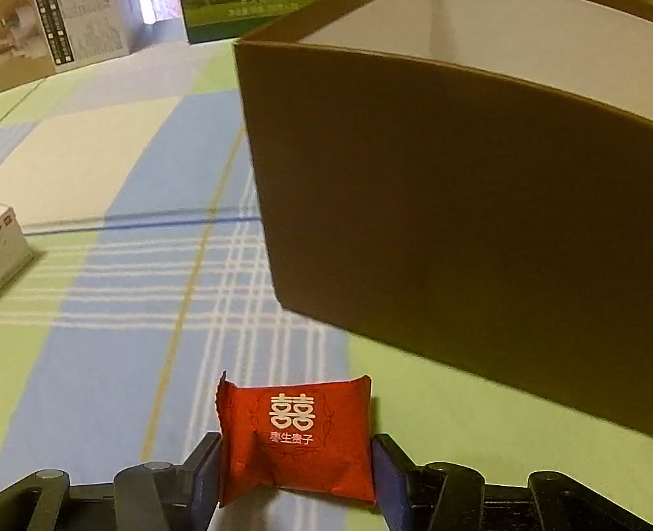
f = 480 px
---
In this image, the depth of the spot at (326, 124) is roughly 0.14 m.
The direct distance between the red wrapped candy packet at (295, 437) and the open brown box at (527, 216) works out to 0.09 m.
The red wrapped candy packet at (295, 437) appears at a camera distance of 0.13 m.
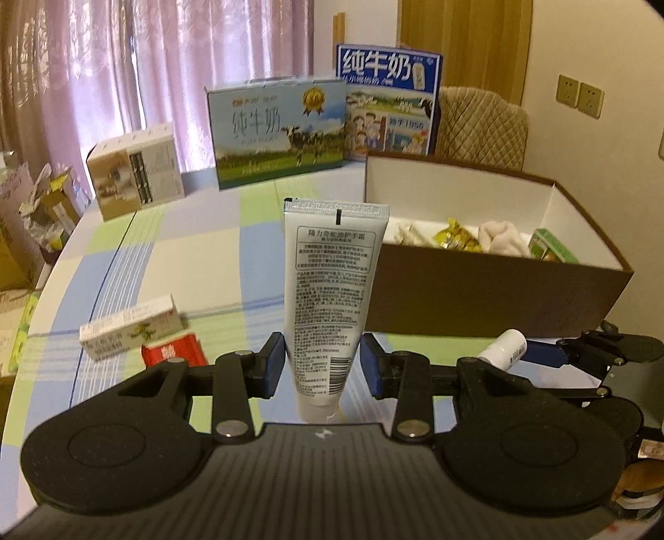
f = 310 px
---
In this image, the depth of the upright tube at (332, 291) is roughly 0.12 m.
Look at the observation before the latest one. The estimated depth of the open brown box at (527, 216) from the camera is 0.13 m.
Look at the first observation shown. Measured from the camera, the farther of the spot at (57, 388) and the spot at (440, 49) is the spot at (440, 49).
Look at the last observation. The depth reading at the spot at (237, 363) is 0.10 m.
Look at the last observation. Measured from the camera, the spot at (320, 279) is 0.11 m away.
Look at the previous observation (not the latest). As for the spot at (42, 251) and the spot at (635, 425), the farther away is the spot at (42, 251).
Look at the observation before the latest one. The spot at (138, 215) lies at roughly 0.28 m from the camera.
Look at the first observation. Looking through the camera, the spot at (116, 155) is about 0.33 m away.
